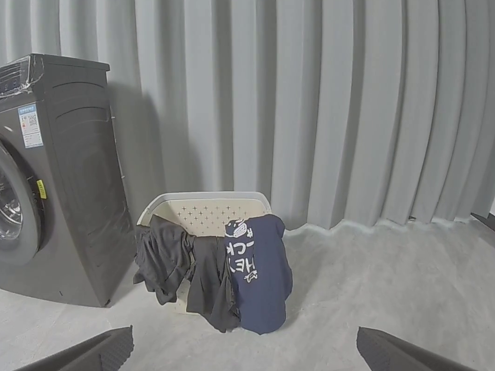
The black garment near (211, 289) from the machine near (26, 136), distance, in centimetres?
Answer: approx. 65.2 cm
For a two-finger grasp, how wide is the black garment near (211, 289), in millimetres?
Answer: approx. 116 mm
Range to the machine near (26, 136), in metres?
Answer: approx. 0.493 m
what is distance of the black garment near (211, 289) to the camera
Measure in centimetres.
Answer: approx. 63.5 cm
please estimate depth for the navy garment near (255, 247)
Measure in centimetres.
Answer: approx. 59.8 cm
